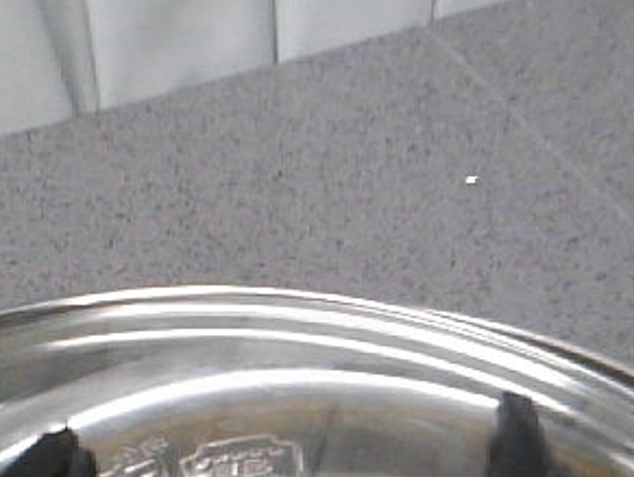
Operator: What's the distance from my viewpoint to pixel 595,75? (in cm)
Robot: 54.4 centimetres
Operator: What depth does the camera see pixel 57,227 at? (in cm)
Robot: 45.8 centimetres
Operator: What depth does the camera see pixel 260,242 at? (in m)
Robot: 0.450 metres
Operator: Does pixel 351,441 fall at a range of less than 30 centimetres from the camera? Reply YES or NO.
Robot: YES
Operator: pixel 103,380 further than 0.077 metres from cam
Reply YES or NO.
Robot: YES
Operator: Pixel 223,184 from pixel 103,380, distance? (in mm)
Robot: 294 millimetres
